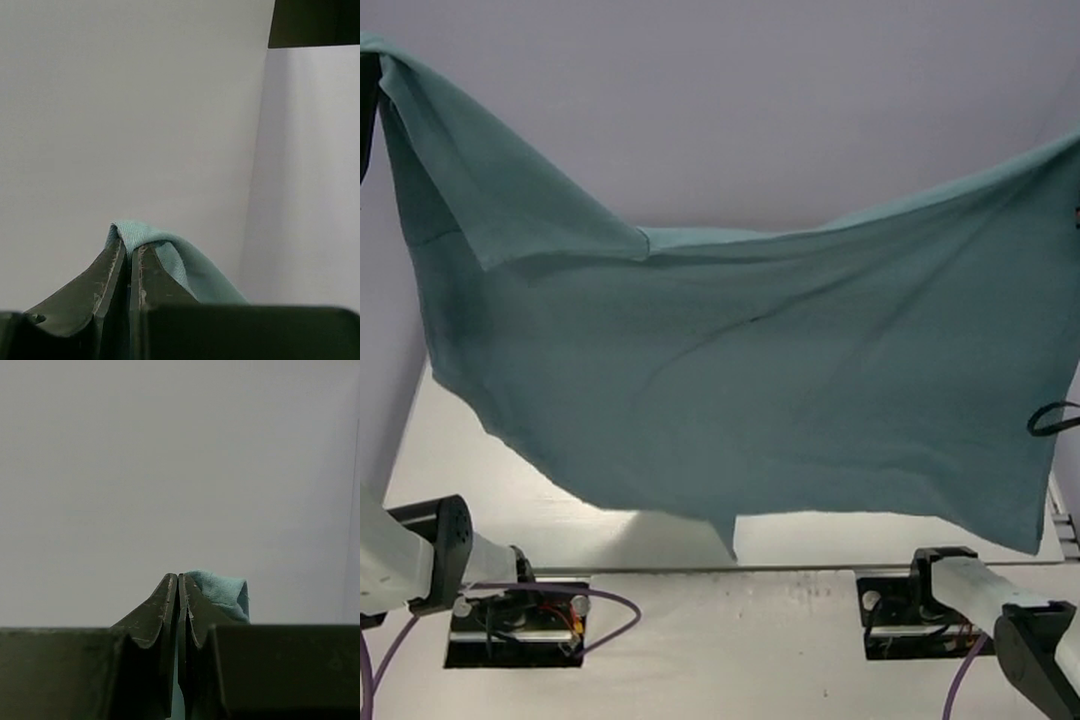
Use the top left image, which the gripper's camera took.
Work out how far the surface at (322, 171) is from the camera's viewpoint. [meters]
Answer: approximately 0.968 meters
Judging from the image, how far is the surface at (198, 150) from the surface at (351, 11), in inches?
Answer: approximately 74.7 inches
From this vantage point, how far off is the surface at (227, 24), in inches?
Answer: approximately 37.2 inches
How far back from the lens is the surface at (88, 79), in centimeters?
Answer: approximately 73.5 centimeters
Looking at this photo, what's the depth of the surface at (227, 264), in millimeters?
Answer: approximately 1148 millimeters
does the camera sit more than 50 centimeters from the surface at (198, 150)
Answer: yes
